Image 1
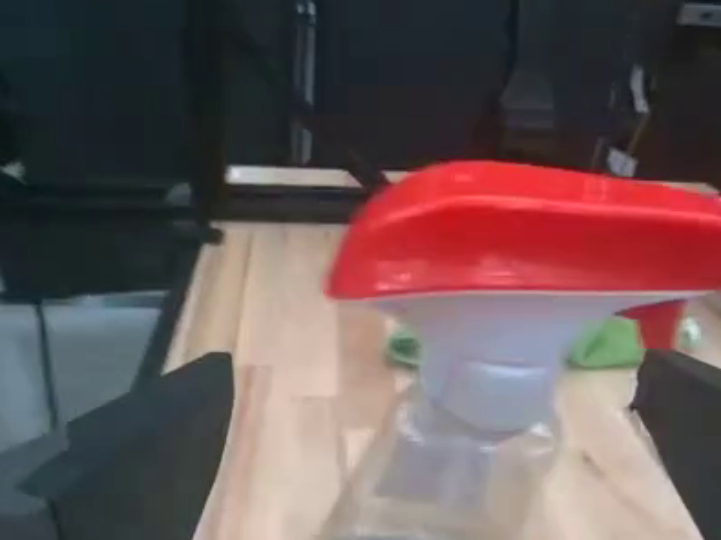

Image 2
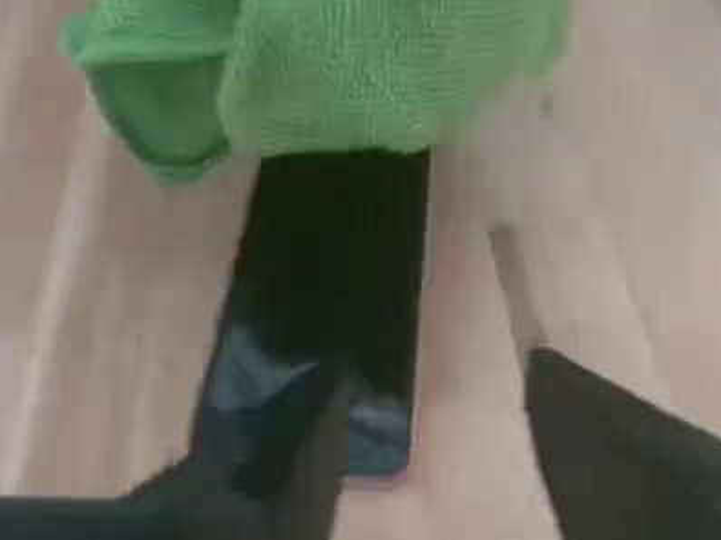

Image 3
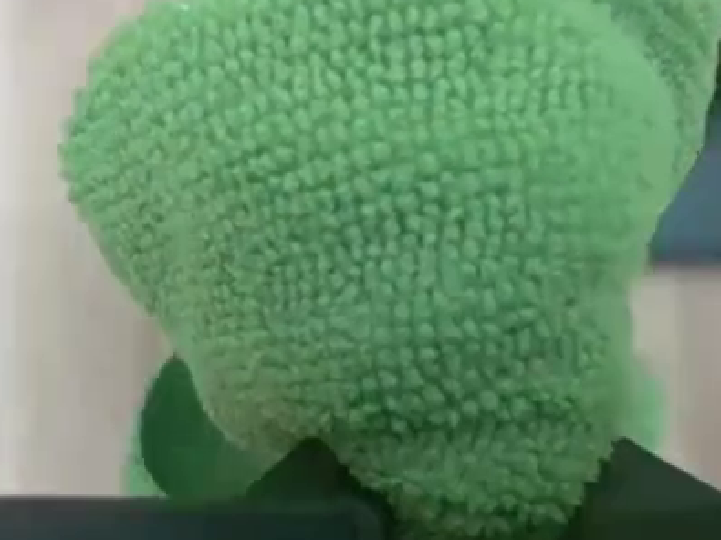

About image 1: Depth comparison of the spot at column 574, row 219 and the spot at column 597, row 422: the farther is the spot at column 597, row 422.
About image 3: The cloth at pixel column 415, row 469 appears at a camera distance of 2.6 inches.
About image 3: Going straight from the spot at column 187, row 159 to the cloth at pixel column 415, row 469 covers 1.8 inches.
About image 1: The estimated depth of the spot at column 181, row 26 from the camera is 23.7 inches.
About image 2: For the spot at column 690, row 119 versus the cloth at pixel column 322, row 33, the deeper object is the spot at column 690, row 119.
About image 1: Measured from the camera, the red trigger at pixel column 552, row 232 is 4.5 inches away.
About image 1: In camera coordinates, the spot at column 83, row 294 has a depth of 75.8 inches.
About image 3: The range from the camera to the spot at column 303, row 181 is 2.6 inches.
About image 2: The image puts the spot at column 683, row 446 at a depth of 2.6 inches.
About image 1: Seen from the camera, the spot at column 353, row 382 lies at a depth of 18.9 inches.
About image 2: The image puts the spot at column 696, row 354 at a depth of 7.6 inches.
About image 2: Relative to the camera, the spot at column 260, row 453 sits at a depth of 2.6 inches.
